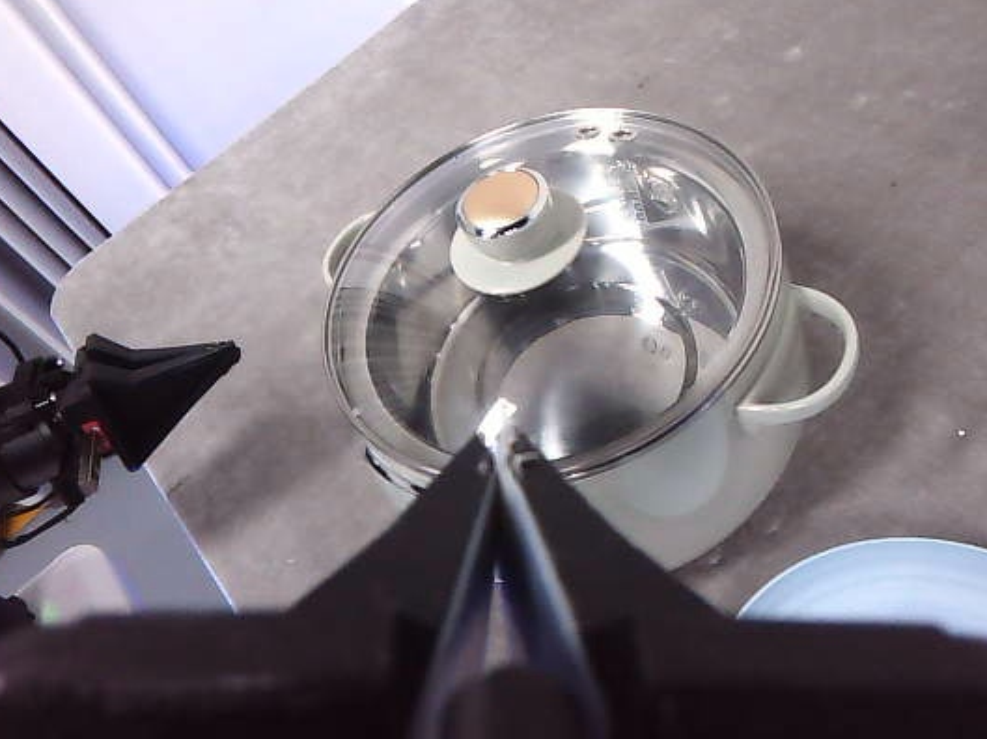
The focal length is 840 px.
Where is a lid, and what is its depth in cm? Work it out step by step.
Position in the image: (562, 234)
Endpoints: (343, 406), (760, 188)
Size in pixels = sqrt((760 - 343)^2 + (406 - 188)^2) = 471 px
Physical size: about 22.8 cm
Distance from the camera = focal length * physical size / size in pixels = 840 * 22.8 / 471 = 40.7 cm
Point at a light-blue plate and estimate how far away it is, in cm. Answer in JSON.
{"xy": [973, 590], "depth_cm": 38.4}
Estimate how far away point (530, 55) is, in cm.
78.6
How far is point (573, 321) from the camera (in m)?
0.551
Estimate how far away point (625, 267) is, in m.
0.515
